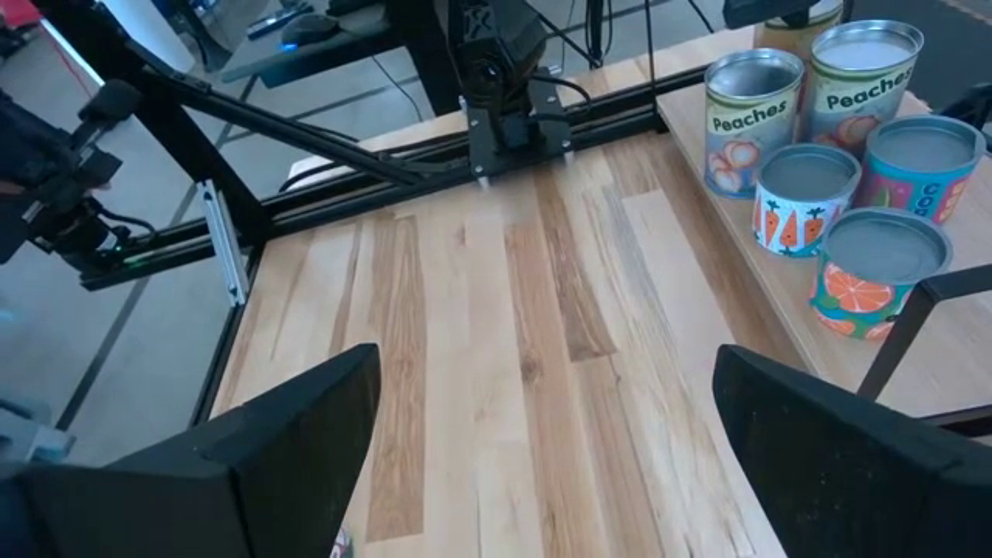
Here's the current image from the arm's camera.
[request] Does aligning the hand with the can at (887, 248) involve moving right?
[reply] Yep.
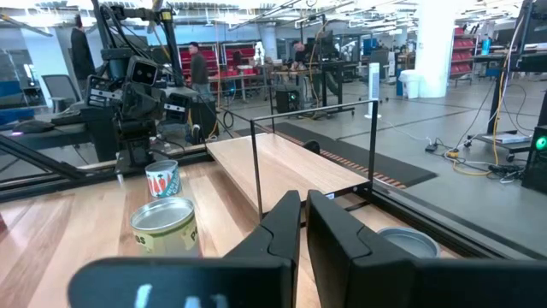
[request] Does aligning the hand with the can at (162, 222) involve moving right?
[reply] Nope.
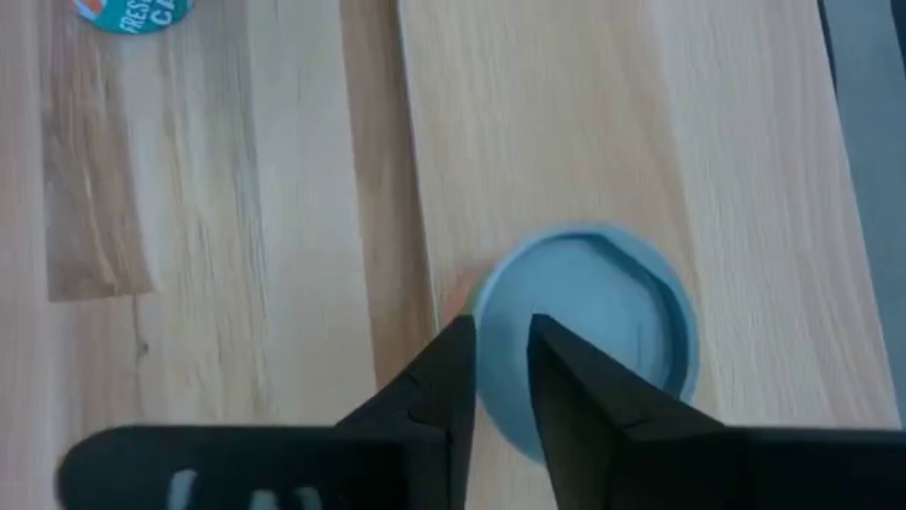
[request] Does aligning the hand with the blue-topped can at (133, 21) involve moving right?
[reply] Nope.
